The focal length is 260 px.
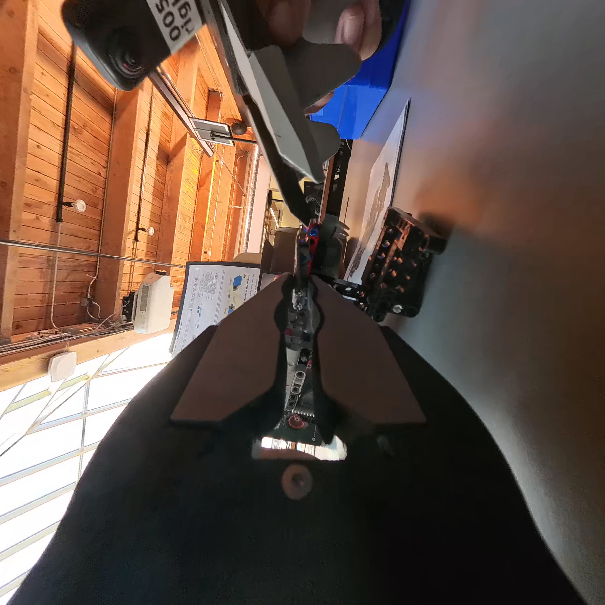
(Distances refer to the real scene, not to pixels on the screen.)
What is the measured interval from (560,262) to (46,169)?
12.169 ft

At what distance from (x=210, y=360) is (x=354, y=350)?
0.046 meters

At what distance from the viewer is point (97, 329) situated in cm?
294.4

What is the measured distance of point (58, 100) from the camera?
248.1cm

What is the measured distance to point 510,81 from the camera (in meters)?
0.100

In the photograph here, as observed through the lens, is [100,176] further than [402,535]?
Yes

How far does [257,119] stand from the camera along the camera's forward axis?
0.608 feet

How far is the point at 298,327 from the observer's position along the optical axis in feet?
0.564

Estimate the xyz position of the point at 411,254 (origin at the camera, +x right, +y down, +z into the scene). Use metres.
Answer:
(0.057, -0.025, 0.136)

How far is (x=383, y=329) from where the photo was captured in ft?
0.308

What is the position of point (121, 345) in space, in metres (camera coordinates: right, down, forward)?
(-2.189, 0.529, 3.115)

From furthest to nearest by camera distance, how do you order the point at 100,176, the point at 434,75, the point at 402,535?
the point at 100,176 > the point at 434,75 > the point at 402,535

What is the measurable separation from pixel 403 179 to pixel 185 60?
6005 mm

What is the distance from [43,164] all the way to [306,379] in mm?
3599

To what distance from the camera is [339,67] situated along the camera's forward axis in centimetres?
13.4

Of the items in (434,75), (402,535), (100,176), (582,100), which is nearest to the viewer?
(402,535)

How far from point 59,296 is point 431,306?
3.832 meters

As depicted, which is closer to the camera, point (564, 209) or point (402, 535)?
point (402, 535)

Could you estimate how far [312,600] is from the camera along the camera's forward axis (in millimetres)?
37

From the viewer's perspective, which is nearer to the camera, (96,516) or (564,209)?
(96,516)

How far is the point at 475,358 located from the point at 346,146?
215.1 cm

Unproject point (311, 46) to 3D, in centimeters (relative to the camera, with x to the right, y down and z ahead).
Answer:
(0.5, -13.3, 13.4)

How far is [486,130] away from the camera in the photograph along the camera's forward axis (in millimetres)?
109
